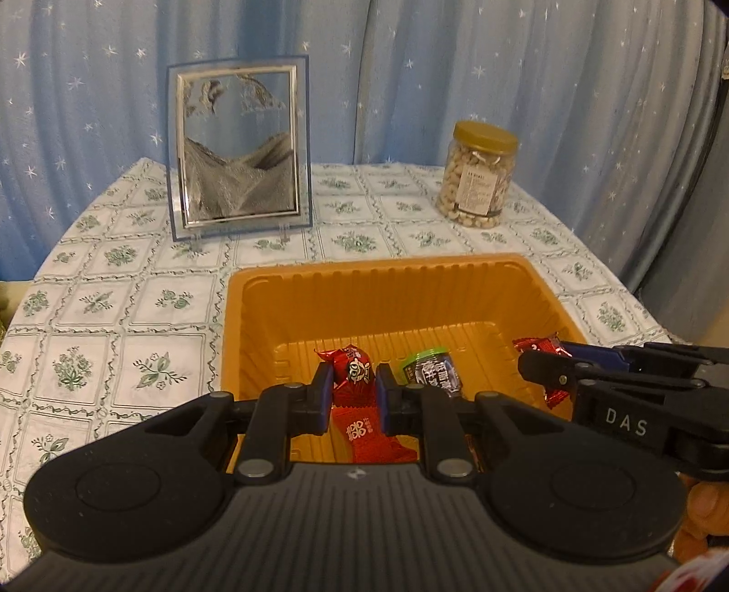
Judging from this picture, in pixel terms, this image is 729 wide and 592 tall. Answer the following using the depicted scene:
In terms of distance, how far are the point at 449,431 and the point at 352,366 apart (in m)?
0.080

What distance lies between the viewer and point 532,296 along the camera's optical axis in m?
0.284

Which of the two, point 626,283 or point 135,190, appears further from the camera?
point 626,283

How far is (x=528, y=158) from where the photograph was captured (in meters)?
0.780

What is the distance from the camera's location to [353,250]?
1.315 feet

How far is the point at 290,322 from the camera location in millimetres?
281

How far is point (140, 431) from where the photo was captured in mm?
64

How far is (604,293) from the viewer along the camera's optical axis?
1.231 ft

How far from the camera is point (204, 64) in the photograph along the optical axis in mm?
307

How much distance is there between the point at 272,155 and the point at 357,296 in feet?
0.687

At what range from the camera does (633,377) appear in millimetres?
104

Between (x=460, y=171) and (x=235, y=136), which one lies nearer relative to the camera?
(x=235, y=136)

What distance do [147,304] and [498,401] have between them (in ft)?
1.081

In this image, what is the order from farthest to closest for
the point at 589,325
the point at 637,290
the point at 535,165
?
the point at 637,290
the point at 535,165
the point at 589,325

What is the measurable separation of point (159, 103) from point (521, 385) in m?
0.702

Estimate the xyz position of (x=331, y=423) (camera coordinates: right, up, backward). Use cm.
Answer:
(-1.8, -10.1, -24.0)

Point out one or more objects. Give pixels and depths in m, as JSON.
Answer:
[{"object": "red wrapped candy", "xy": [353, 371], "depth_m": 0.148}, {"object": "red packet", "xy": [365, 433], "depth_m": 0.212}, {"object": "orange plastic tray", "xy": [387, 278], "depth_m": 0.280}, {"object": "green-topped dark packet", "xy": [433, 371], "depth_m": 0.255}, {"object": "floral tablecloth", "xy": [114, 328], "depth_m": 0.270}, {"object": "gold lid", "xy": [486, 136], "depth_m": 0.396}]

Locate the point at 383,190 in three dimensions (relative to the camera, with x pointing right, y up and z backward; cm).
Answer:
(4.5, 16.1, -54.0)
